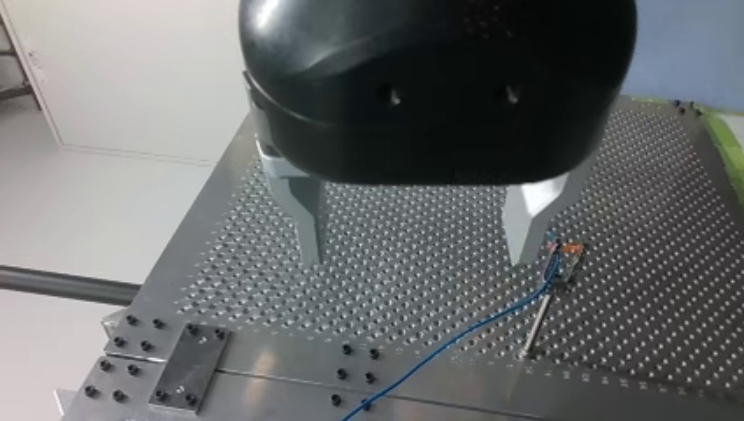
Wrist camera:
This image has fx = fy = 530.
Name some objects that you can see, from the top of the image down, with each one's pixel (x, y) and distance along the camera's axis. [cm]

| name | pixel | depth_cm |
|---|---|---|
| thin metal rod | [18, 279] | 67.0 |
| thin metal rod | [546, 302] | 53.0 |

